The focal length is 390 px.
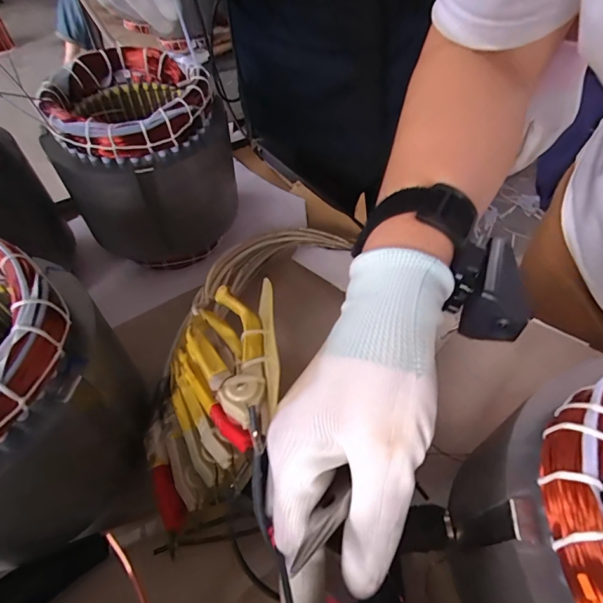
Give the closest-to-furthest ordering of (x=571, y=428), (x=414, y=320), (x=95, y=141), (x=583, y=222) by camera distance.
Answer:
(x=571, y=428), (x=414, y=320), (x=95, y=141), (x=583, y=222)

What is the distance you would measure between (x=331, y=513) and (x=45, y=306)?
160 mm

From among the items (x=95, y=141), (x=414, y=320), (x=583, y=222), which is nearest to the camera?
(x=414, y=320)

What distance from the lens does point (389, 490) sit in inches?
6.02

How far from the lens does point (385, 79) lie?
1.544 feet

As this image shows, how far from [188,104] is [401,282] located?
0.762ft

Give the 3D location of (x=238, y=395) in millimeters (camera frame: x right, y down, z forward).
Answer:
(-30, 46, 191)

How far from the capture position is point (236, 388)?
19.4 centimetres

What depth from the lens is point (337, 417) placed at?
6.43 inches

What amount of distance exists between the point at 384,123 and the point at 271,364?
43.8cm

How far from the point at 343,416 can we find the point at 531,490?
0.084m

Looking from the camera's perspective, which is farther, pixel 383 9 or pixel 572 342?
pixel 383 9

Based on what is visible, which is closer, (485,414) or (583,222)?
(485,414)

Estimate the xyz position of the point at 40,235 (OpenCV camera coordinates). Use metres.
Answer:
(-0.235, -0.059, 0.353)

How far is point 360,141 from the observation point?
1.753 feet

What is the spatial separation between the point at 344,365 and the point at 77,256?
13.50 inches

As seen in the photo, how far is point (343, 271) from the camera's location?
37.4 centimetres

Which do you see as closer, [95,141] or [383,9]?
[95,141]

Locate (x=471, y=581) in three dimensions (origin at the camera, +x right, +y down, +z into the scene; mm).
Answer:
(86, 142, 199)

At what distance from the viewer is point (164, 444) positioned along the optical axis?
0.839 feet

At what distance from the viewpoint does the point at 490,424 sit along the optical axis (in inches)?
12.09

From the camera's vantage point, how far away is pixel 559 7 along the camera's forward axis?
0.737 feet

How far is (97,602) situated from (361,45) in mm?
550
